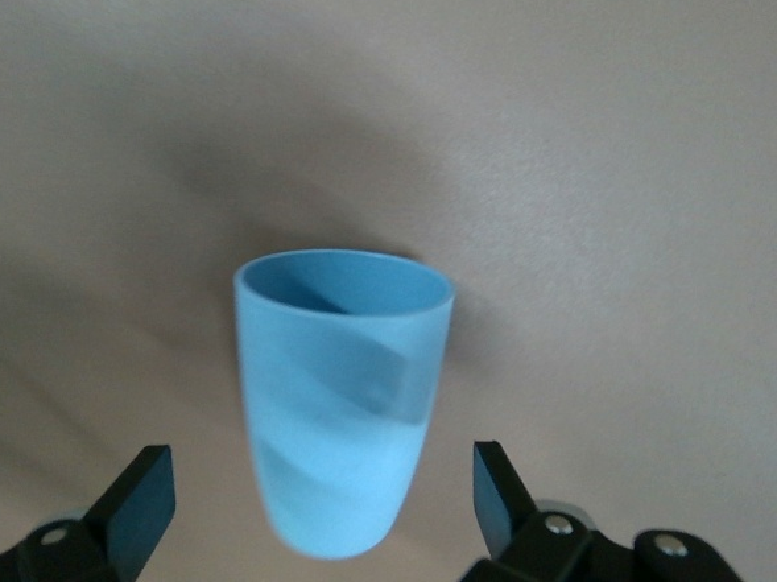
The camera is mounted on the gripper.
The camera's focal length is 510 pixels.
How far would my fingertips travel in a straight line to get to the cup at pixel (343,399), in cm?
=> Distance is 2.5 cm.
